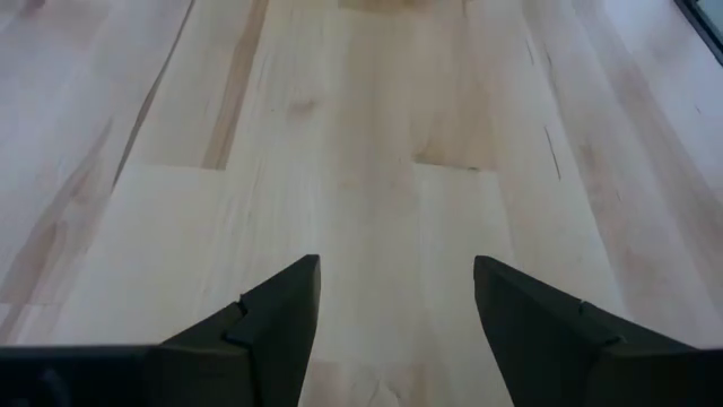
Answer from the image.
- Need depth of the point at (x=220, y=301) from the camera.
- 13.7 centimetres from the camera.
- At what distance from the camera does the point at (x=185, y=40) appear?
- I'd say 20.6 centimetres.
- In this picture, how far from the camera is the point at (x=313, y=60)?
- 20.9 centimetres or so.
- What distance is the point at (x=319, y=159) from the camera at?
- The depth is 17.5 centimetres.
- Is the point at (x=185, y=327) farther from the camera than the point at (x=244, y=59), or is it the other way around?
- The point at (x=244, y=59), it's more distant.
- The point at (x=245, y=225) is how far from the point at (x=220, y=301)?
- Roughly 3.2 centimetres in a straight line.
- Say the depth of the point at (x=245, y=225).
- About 15.3 centimetres from the camera.
